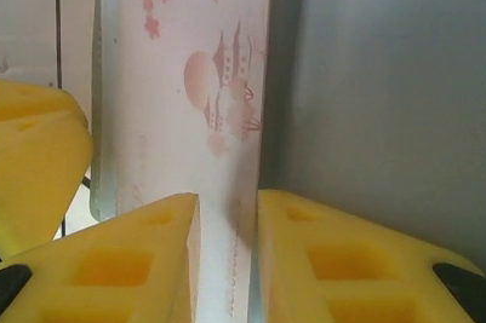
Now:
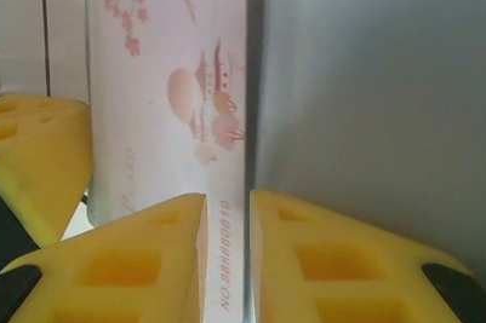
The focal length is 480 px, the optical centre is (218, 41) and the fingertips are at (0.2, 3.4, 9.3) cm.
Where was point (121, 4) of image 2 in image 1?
out of view
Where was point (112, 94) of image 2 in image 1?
[131, 80]
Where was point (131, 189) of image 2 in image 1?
[142, 179]
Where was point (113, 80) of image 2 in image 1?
[133, 64]
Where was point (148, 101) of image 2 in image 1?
[164, 86]
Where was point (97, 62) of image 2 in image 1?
[116, 44]
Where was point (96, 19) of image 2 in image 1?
[113, 0]
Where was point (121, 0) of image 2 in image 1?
out of view
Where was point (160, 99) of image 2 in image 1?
[176, 85]
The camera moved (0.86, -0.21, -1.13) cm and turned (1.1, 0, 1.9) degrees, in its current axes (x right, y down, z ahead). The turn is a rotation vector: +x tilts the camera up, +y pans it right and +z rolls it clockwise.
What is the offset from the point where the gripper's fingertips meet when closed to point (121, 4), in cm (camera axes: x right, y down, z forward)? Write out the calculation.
Match in image 1: out of view, so can't triangulate
Depth ≈ 12.9 cm
Right of the camera = (x − centre x) × depth ÷ focal length = (121 − 218) × 12.9 ÷ 480 = -2.6 cm
Down from the camera = (y − centre y) × depth ÷ focal length = (4 − 41) × 12.9 ÷ 480 = -1.0 cm
Offset = (right, down, depth) − fingertips = (-2.6, -1.0, 12.9) − (0.2, 3.4, 9.3) = (-2.8, -4.4, 3.6) cm
Between the fingers? no
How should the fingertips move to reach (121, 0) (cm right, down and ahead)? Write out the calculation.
Match in image 1: out of view, so can't triangulate
Depth ≈ 12.8 cm
Right of the camera = (x − centre x) × depth ÷ focal length = (121 − 218) × 12.8 ÷ 480 = -2.6 cm
Down from the camera = (y − centre y) × depth ÷ focal length = (0 − 41) × 12.8 ÷ 480 = -1.1 cm
Offset = (right, down, depth) − fingertips = (-2.6, -1.1, 12.8) − (0.2, 3.4, 9.3) = (-2.8, -4.5, 3.5) cm
Between the fingers? no
